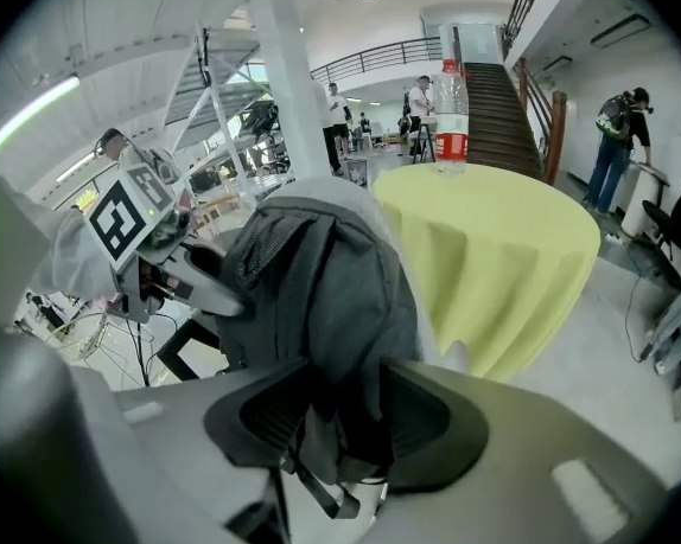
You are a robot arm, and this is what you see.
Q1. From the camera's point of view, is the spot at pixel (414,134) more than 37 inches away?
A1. Yes

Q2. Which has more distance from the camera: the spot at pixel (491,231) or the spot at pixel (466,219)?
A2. The spot at pixel (466,219)

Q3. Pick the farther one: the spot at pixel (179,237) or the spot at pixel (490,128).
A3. The spot at pixel (490,128)

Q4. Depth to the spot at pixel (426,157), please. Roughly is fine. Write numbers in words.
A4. Ninety-seven inches

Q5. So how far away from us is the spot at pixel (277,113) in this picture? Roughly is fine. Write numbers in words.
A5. Forty-two inches

